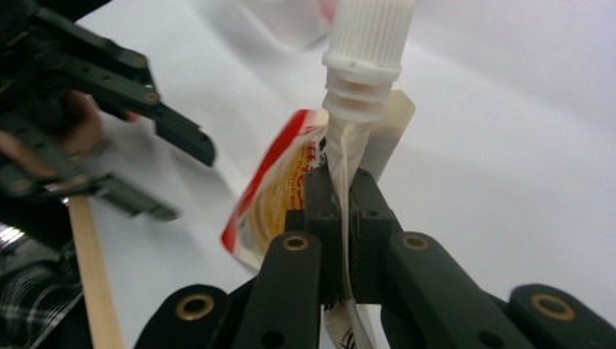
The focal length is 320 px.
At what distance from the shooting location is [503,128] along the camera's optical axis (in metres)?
0.18

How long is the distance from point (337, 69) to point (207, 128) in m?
0.18

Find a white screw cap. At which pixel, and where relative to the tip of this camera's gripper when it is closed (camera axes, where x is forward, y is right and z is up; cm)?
(366, 44), offset (-3.0, 0.7, 4.1)

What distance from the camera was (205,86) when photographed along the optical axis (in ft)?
0.87

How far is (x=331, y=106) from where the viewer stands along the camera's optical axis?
0.302ft

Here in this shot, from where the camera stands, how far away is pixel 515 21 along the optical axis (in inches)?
8.20

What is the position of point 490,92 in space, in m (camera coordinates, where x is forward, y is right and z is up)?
(0.189, 0.110, 0.049)

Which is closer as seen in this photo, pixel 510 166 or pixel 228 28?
pixel 510 166

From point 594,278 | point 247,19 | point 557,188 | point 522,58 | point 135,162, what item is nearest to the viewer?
point 594,278

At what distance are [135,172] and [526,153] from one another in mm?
257

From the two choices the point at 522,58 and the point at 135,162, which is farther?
the point at 135,162

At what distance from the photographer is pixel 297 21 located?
271 millimetres

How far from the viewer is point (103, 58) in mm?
173

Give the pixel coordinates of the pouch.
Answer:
[279,197]

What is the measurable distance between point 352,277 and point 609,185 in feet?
0.48

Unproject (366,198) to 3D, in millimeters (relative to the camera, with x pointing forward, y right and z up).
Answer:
(86, 16, -7)

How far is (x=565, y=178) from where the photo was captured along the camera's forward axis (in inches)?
6.09

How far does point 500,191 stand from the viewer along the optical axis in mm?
161

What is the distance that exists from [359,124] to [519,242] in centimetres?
11.1
